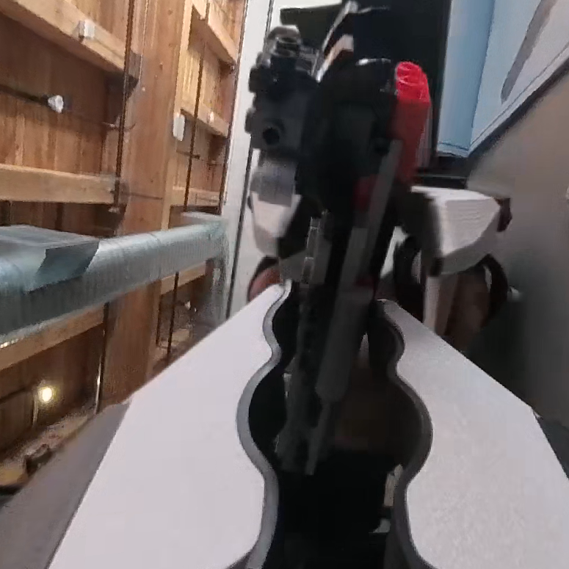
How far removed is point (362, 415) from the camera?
0.211m

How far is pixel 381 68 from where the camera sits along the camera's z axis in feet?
0.388

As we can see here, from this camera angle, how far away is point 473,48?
1.174 feet

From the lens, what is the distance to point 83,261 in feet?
12.758

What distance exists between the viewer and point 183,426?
9.1 cm

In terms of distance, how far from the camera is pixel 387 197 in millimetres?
125

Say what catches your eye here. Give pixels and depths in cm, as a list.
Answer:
- light blue roll (477, 28): 35.8 cm

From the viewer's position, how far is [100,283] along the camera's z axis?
14.417ft

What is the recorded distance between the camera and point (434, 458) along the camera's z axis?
0.083 meters
